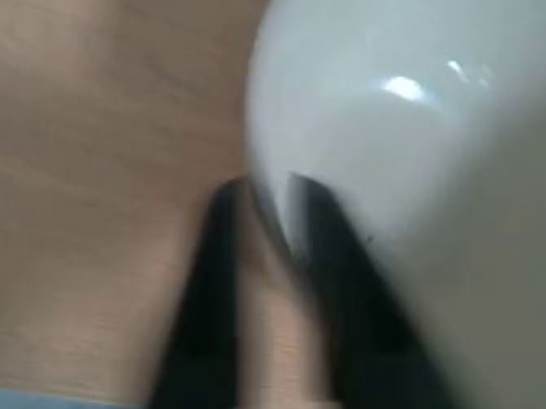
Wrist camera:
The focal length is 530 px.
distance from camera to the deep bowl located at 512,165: 17.0 cm
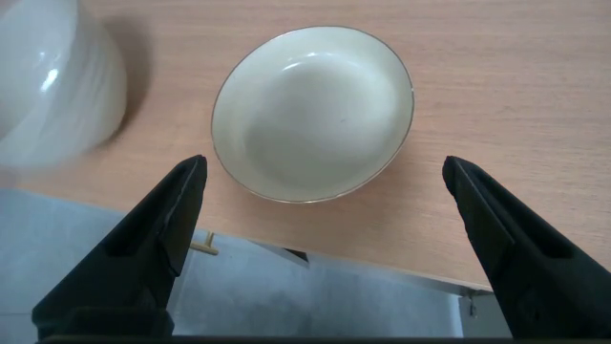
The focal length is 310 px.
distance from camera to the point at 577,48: 18.5 cm
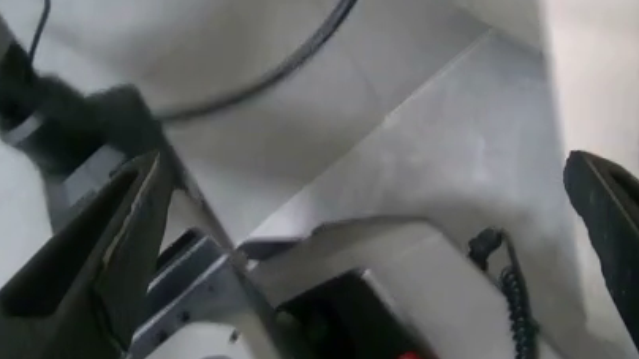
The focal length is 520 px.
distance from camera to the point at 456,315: 69.3 cm
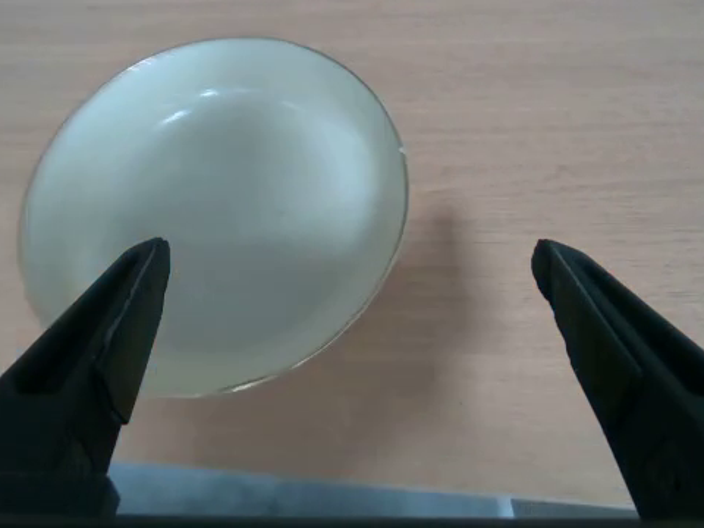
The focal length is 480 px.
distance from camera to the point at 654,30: 18.0 cm
